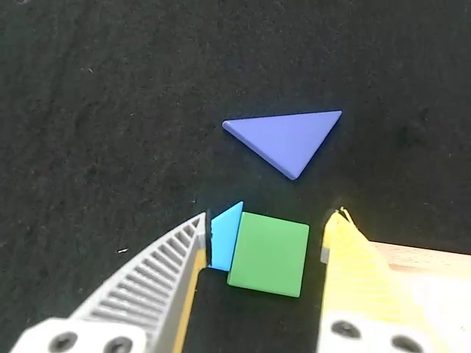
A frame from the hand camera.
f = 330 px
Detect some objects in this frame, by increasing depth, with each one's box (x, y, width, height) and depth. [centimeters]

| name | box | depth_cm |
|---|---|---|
| light blue triangle block | [210, 202, 34, 69] | 15.7 |
| green square block | [227, 212, 82, 85] | 15.8 |
| purple triangle block | [222, 111, 120, 69] | 17.1 |
| light wooden board | [371, 242, 100, 110] | 17.6 |

